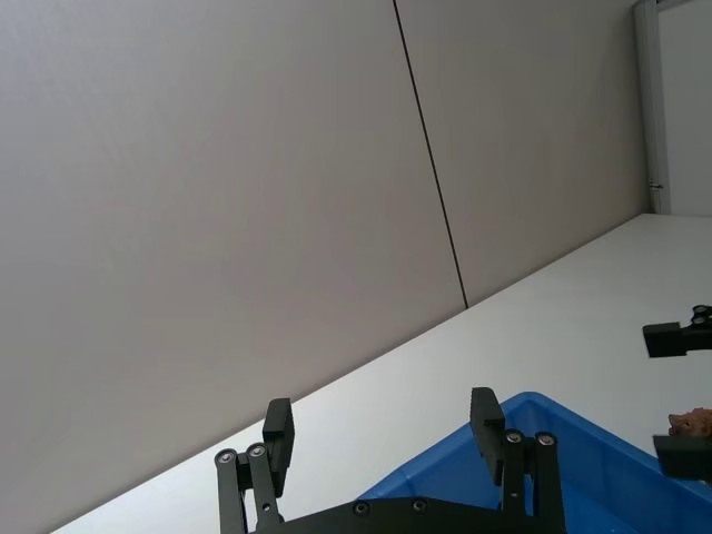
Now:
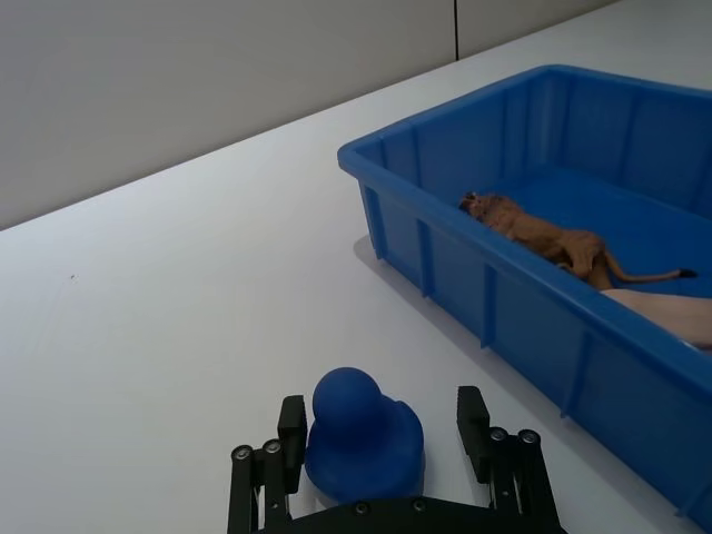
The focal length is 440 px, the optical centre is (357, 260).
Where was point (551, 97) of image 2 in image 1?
[532, 425]
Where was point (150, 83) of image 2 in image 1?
[197, 384]
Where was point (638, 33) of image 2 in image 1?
[628, 274]
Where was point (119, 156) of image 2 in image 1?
[168, 447]
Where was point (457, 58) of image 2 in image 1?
[466, 306]
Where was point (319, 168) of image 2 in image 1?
[339, 463]
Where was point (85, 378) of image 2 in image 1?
out of view
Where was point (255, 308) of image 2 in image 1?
out of view
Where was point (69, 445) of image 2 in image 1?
out of view
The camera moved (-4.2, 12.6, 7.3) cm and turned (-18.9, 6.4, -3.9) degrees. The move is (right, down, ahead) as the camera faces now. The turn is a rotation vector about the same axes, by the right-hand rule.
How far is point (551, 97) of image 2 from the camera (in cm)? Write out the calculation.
Match in image 1: (532, 425)
Lens distortion: small
Without the rotation = (532, 425) rotated by (18.9, -6.4, 3.9) degrees = (462, 278)
Disparity in y = 278 − 97 = 181 px
Pixels from centre = 278 − 260 = 18 px
Depth = (focal length × move down − pixels from centre × move ahead) ÷ disparity = (440 × 12.6 − 18 × 7.3) ÷ 181 = (5544 − 131.4) ÷ 181 = 5412.6 ÷ 181 = 29.9 cm
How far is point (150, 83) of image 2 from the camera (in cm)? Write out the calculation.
Match in image 1: (197, 384)
Lens distortion: small
Without the rotation = (197, 384) rotated by (18.9, -6.4, 3.9) degrees = (142, 225)
Disparity in y = 225 − 83 = 142 px
Pixels from centre = 225 − 260 = -35 px
Depth = (focal length × move down − pixels from centre × move ahead) ÷ disparity = (440 × 12.6 − (-35) × 7.3) ÷ 142 = (5544 − (-255.5)) ÷ 142 = 5799.5 ÷ 142 = 40.8 cm
